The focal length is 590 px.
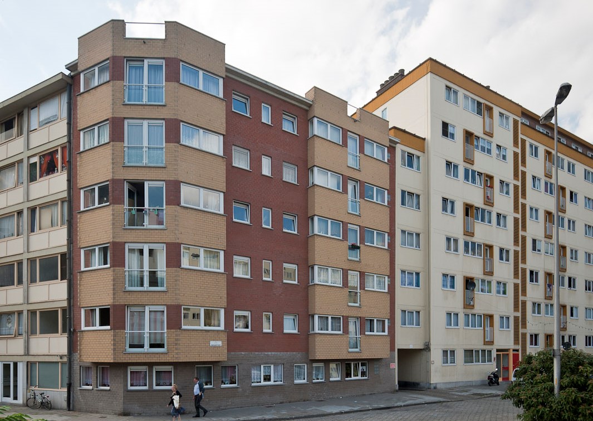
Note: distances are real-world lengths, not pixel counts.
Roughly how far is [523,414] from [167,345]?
46.8ft

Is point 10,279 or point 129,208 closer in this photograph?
point 129,208

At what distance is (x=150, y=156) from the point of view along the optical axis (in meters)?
26.1

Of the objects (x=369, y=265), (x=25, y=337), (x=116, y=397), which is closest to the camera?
(x=116, y=397)

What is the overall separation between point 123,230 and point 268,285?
27.3 feet

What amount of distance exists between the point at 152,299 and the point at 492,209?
28.7 metres

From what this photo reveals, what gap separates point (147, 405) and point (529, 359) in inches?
607

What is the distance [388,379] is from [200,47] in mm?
22185

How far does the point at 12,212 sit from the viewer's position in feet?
102

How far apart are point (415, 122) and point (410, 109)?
124cm

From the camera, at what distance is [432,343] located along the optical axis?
38531mm

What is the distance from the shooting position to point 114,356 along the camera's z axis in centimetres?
2458

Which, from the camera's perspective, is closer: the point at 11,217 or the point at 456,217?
the point at 11,217

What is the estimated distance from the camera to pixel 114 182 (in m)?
25.6

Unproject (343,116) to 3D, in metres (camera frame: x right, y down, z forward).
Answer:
(2.82, -5.57, 34.94)

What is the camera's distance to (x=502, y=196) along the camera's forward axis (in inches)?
1788

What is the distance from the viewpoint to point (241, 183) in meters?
29.7

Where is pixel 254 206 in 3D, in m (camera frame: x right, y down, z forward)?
(-2.17, -0.20, 30.16)

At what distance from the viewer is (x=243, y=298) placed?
1141 inches

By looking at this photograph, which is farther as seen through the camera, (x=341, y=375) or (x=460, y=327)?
(x=460, y=327)

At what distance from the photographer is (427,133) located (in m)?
40.4

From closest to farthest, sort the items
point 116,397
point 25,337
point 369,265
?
1. point 116,397
2. point 25,337
3. point 369,265

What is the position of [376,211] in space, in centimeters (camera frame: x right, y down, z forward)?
(492, 3, 3625)
